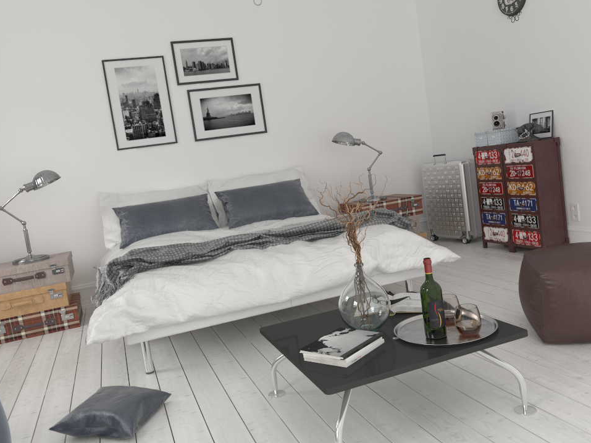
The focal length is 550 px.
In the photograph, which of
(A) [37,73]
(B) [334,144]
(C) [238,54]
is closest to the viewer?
(A) [37,73]

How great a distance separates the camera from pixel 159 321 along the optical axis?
113 inches

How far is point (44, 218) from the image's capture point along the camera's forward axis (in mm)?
4823

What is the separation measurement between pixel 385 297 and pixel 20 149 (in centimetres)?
384

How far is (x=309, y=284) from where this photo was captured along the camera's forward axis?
3123 millimetres

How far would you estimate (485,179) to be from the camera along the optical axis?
4.88 m

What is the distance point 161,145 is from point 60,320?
1800mm

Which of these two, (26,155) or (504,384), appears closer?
(504,384)

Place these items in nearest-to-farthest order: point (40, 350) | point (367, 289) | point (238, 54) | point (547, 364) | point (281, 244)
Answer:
point (367, 289) → point (547, 364) → point (281, 244) → point (40, 350) → point (238, 54)

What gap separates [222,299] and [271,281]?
29cm

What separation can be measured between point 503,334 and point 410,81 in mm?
4413

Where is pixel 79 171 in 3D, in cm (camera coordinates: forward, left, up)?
(490, 193, 44)

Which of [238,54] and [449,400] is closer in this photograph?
[449,400]

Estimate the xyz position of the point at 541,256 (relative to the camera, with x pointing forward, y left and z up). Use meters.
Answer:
(2.78, -1.25, -0.18)

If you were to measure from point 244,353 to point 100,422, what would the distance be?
0.99 meters

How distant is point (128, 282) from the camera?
3.06m

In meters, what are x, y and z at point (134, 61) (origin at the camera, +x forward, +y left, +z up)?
(4.98, 1.47, 1.46)

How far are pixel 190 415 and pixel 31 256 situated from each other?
2.56m

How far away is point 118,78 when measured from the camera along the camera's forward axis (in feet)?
16.2

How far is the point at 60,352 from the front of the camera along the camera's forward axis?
3.69m

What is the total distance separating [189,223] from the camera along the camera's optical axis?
4560mm

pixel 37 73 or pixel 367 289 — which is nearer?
pixel 367 289

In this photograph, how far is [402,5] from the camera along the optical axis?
19.2 ft
